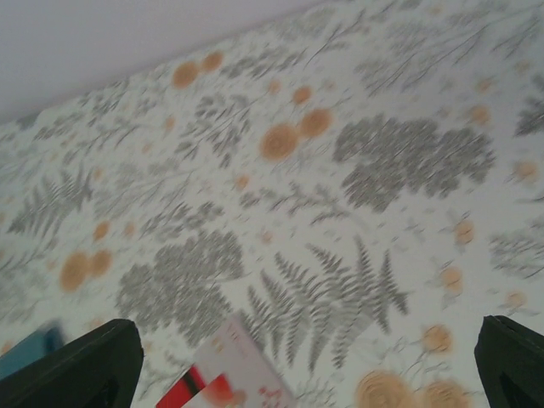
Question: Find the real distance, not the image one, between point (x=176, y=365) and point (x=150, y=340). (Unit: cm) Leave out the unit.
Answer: 4.0

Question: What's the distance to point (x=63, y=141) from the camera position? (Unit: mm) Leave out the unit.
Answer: 534

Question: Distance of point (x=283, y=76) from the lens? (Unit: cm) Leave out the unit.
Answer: 38.4

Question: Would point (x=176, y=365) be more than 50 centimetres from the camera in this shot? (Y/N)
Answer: N.

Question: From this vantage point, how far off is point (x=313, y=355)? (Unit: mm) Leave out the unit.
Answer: 276

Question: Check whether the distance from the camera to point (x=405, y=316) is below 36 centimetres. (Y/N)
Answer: Y.

